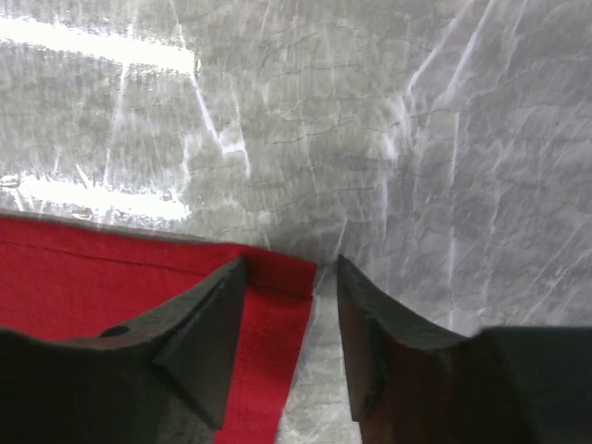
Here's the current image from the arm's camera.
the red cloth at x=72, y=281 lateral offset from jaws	left: 9 cm
